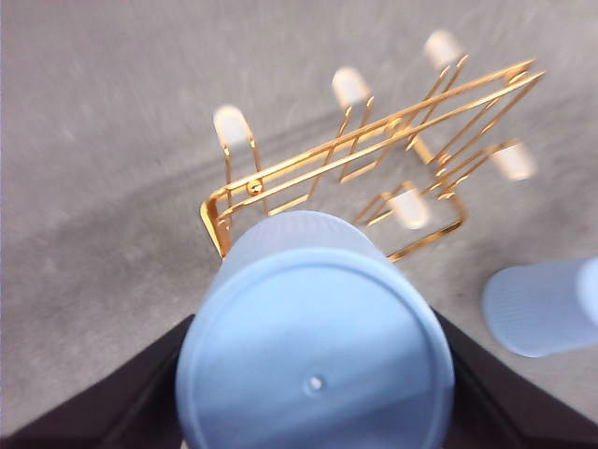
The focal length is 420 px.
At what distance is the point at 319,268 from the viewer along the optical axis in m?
0.08

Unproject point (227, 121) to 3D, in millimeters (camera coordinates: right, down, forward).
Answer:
(-51, -63, 261)

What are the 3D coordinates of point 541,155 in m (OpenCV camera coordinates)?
(0.245, -0.072, 0.454)

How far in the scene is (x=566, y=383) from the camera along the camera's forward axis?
383mm

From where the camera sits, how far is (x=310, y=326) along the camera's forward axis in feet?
0.28

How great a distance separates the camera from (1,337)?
34.0 cm

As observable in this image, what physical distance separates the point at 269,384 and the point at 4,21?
0.51m

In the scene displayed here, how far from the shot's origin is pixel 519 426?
0.07 metres

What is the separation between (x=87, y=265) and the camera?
1.196 feet

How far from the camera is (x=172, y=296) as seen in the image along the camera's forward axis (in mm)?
365

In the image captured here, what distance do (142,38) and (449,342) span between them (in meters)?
0.46

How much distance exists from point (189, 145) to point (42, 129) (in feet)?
0.44

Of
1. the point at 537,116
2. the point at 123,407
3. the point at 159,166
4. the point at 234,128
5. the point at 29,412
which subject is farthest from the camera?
the point at 537,116

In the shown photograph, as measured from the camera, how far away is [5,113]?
39.6 cm

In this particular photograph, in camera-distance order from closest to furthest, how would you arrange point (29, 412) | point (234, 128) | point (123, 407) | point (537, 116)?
point (123, 407)
point (234, 128)
point (29, 412)
point (537, 116)

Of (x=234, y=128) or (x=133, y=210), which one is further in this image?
(x=133, y=210)

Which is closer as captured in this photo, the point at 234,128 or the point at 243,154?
the point at 234,128

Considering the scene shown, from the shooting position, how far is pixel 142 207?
38.6 cm

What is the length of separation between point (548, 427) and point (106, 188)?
0.39 m

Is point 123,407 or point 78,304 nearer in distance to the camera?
point 123,407

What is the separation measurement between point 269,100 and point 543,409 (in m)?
0.41

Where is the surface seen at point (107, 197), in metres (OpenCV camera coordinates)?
(-0.183, -0.023, 0.384)

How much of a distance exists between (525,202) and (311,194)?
220 millimetres
